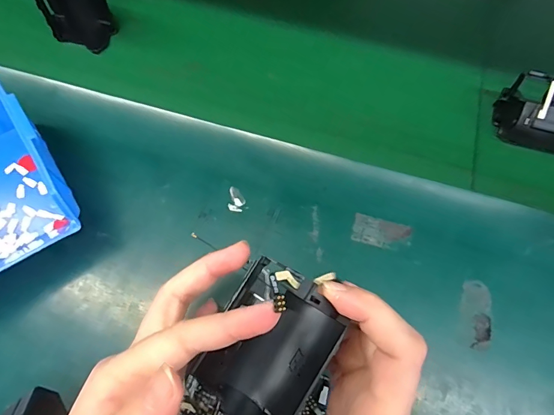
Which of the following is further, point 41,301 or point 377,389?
point 41,301

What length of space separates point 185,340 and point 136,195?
6.64 inches

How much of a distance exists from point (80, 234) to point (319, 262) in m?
0.183

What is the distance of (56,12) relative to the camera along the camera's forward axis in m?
0.342

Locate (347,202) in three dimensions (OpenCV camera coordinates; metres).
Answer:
(0.055, -0.004, 0.309)

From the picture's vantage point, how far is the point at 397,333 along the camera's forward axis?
0.162 meters

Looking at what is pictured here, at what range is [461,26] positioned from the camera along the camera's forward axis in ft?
1.618

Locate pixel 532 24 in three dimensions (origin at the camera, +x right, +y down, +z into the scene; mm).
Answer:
(290, -208, 461)

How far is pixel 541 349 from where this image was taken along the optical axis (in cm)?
28.4

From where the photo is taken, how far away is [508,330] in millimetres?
282

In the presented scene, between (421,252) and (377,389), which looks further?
(421,252)

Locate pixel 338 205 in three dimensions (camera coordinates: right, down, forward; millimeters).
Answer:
(48, -1, 308)

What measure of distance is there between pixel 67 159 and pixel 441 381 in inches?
12.86

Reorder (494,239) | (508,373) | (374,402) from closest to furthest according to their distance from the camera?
(374,402), (508,373), (494,239)

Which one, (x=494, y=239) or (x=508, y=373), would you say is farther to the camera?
(x=494, y=239)

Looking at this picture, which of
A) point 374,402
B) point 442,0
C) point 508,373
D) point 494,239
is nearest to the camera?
point 374,402

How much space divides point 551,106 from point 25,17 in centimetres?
49.4

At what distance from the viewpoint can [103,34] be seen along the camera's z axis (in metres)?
0.377

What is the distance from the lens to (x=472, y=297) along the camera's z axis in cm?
29.0

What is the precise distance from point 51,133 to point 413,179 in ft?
0.972

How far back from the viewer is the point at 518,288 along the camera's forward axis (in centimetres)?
29.7

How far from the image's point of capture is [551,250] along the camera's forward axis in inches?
12.14

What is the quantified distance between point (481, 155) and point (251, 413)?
28.3cm
